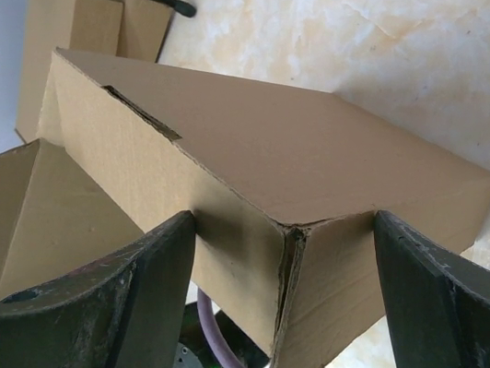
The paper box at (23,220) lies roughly 8.3 in from the fingertips.
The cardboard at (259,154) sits 1.1 in from the gripper's fingertips.
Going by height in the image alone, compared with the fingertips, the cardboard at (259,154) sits higher.
